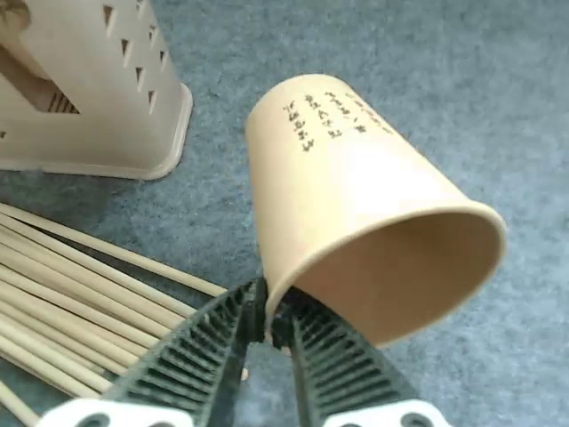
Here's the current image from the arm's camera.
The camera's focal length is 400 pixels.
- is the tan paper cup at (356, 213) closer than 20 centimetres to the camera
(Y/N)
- Y
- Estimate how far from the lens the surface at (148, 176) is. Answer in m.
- About 0.234 metres
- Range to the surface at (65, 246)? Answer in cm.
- About 21.7 centimetres
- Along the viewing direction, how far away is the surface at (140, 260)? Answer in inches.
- About 8.3 inches
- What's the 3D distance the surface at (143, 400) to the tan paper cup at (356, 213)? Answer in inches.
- About 2.4 inches
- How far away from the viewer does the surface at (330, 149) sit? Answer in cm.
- About 12.2 centimetres
